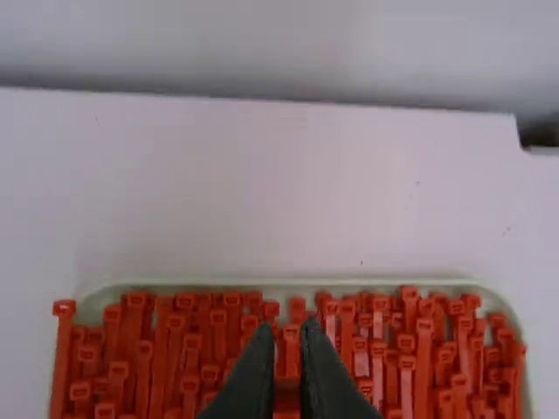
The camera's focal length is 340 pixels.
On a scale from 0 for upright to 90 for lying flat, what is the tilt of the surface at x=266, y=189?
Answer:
approximately 90 deg
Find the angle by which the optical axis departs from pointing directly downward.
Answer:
approximately 15 deg
